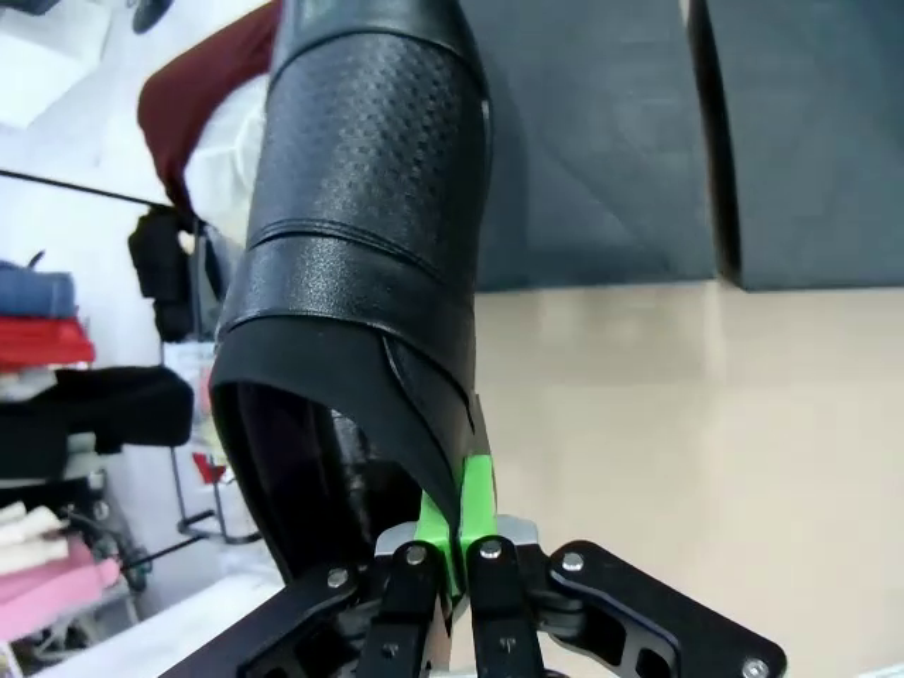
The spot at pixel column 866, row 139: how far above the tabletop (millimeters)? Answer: 80
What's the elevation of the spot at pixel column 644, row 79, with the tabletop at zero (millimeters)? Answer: 88
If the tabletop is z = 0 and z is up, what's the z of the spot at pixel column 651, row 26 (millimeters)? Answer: 95
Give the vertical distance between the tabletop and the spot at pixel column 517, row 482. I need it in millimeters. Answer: 0
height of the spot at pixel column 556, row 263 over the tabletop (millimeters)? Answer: 65
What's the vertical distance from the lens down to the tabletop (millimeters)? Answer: 368
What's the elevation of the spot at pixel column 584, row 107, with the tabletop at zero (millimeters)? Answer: 85
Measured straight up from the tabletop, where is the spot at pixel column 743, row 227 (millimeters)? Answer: 67
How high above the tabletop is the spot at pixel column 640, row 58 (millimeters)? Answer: 91
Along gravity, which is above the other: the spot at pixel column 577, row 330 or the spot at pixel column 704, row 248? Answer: spot at pixel column 704, row 248
